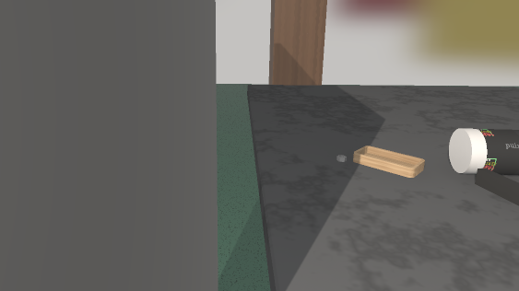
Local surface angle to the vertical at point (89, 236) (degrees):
0
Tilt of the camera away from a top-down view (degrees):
71
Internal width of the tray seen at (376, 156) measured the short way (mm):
32
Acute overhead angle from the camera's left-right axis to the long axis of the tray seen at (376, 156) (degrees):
41
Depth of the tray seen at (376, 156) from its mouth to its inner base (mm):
8
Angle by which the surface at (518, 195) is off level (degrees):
90
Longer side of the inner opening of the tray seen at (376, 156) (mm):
64
